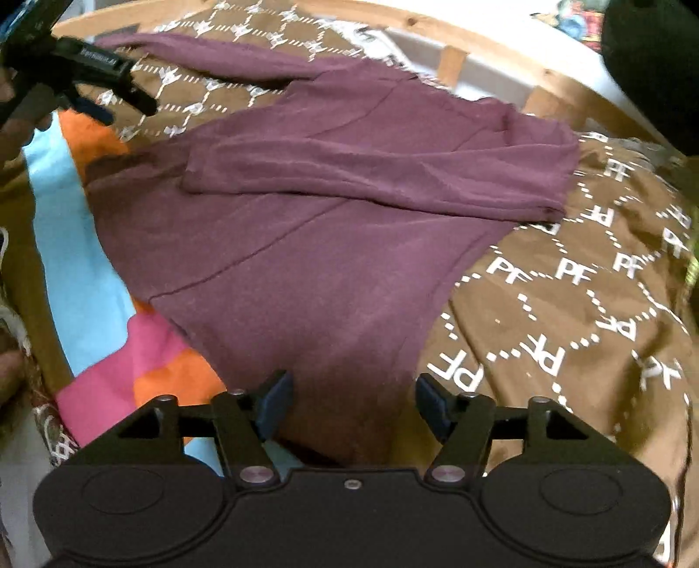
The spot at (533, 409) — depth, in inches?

3.2 inches.

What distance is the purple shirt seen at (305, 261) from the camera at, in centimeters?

23.2 centimeters.

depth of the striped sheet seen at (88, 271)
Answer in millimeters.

181 millimeters.

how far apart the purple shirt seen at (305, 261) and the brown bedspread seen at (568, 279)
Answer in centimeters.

22.4 centimeters.

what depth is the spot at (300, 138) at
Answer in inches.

13.6 inches.

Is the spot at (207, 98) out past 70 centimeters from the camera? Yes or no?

No.

